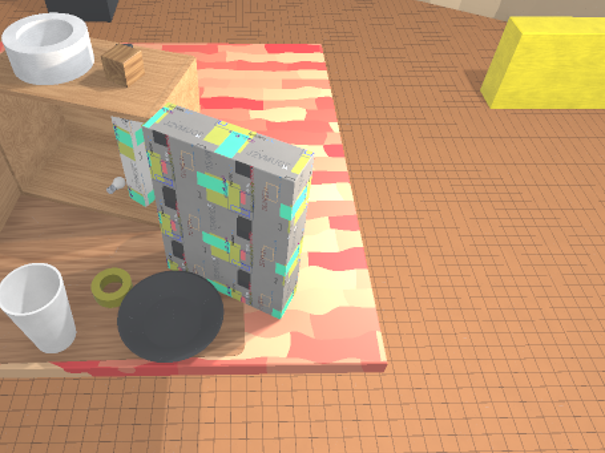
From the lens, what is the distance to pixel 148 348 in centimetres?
65.7

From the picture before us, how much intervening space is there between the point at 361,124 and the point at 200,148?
5.355 ft

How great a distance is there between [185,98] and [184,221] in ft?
0.662

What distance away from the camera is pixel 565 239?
1769 mm

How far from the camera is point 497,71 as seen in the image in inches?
84.85

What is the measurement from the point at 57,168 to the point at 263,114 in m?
0.406

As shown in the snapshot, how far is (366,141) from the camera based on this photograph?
202.6cm

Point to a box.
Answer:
(230, 205)

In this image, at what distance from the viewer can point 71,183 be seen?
2.752ft

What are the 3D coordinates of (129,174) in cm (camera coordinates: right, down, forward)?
(-27.2, -8.1, 77.9)

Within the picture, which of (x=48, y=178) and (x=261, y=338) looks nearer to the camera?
(x=261, y=338)

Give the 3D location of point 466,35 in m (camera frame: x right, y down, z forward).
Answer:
(0.829, -0.976, 2.644)

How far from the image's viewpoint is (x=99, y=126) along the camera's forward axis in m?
0.887

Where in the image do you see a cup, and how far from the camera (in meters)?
(32, 295), 0.632 meters

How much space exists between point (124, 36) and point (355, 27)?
1.171m

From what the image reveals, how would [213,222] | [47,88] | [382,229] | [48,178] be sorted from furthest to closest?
[382,229]
[48,178]
[47,88]
[213,222]

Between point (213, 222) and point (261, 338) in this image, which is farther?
point (261, 338)

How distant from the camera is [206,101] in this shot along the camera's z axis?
1.035m

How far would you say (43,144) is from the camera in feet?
2.771

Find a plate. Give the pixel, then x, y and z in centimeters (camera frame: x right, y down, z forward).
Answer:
(170,316), at (-18.3, 12.6, 69.9)
